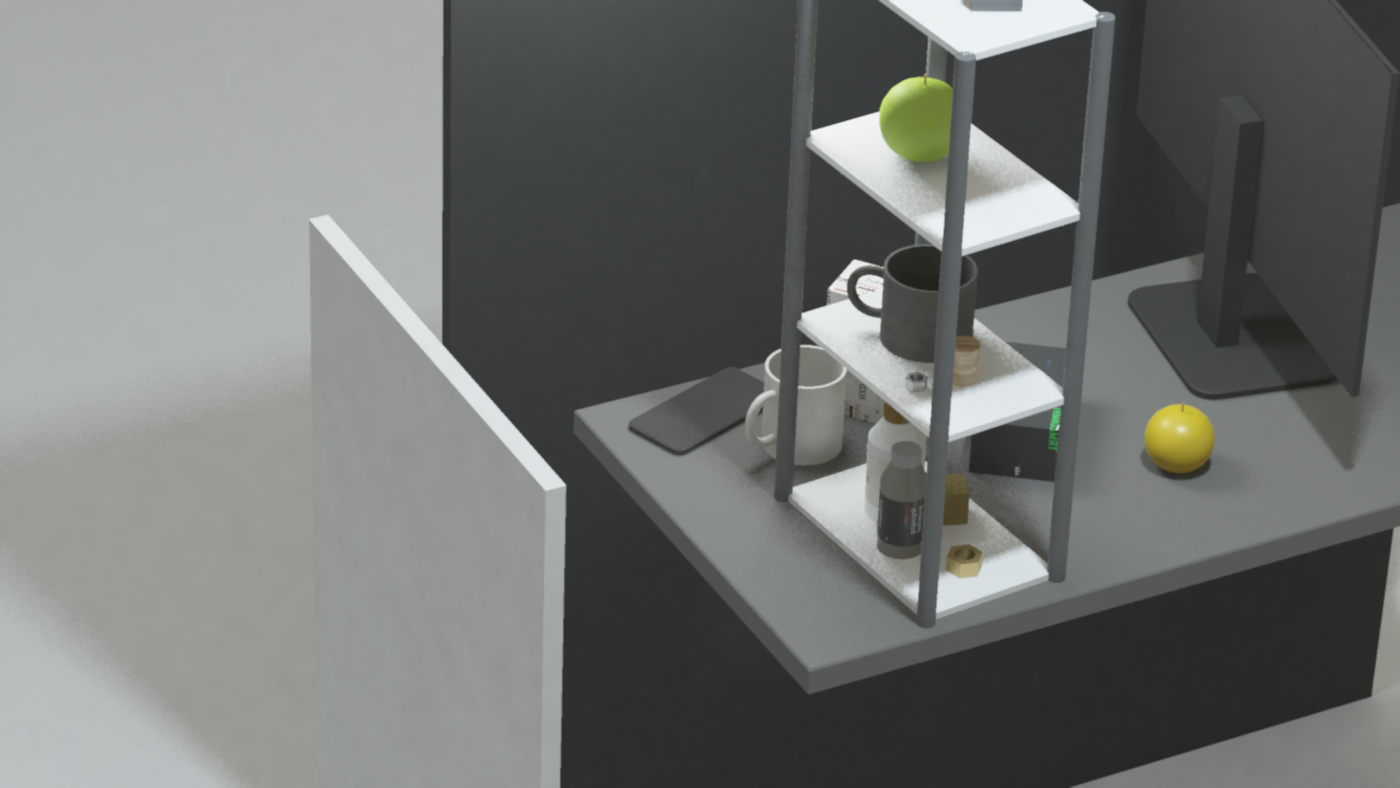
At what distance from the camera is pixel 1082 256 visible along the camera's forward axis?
175.22 inches

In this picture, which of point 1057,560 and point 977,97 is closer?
point 1057,560

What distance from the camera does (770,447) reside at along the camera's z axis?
4.820 metres

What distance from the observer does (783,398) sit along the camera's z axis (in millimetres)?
4690

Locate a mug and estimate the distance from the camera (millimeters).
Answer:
(914, 300), 4551 millimeters

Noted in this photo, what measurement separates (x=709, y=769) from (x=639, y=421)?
2.902 ft

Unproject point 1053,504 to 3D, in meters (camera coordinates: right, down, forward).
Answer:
(0.342, 0.107, 4.607)

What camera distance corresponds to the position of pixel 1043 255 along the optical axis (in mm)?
5475

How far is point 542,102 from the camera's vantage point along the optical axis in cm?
502.7

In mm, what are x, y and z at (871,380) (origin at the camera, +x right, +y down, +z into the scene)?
(164, -13, 4555)

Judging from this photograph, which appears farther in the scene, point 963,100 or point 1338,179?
point 1338,179

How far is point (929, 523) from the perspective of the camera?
451.3 cm

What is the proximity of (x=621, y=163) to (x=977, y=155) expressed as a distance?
69.5 centimetres

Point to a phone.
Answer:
(700, 411)

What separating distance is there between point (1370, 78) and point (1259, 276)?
0.567 metres

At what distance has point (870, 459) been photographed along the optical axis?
15.395ft

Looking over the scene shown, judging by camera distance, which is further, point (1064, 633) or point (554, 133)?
point (1064, 633)

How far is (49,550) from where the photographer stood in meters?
6.314

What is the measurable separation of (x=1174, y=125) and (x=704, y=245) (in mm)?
533
